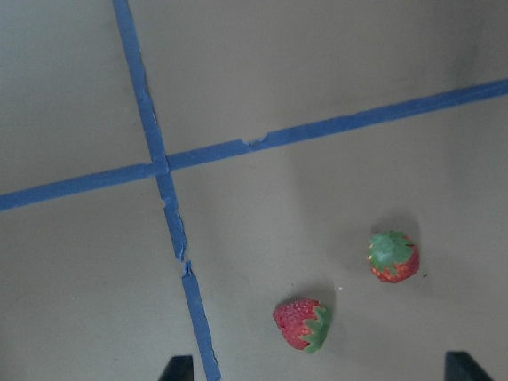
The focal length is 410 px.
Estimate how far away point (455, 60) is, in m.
0.26
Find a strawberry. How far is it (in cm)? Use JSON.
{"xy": [303, 320], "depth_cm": 24.6}
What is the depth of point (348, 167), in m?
0.26
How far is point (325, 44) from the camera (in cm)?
25.4
